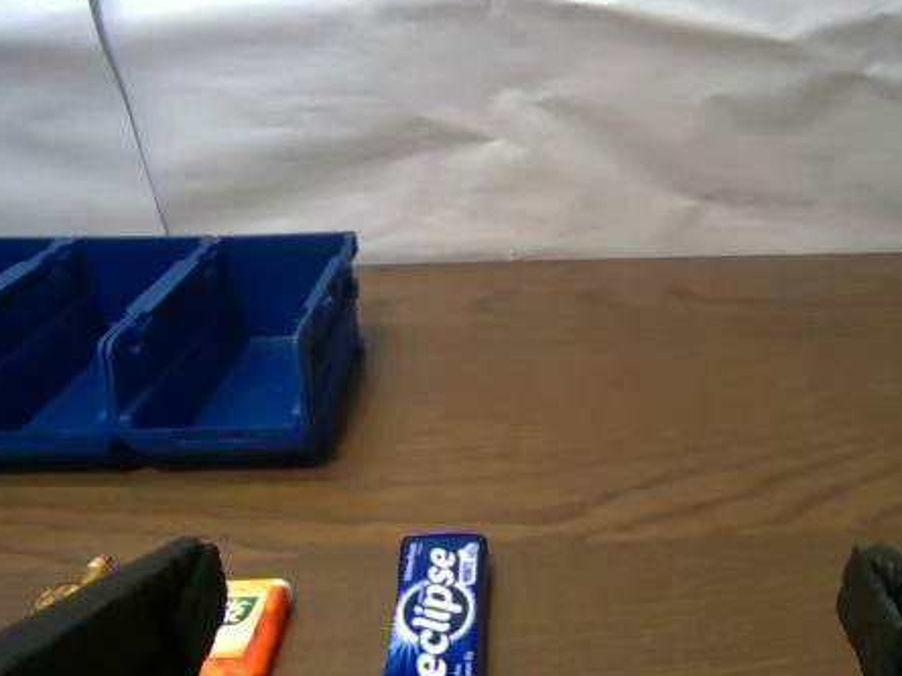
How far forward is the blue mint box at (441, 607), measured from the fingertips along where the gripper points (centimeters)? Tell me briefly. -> About 10.8 cm.
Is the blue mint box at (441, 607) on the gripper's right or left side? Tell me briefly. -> For the blue mint box at (441, 607), it's left.
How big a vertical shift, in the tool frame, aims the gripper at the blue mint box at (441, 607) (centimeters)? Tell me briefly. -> Estimate: 14.5 cm down.
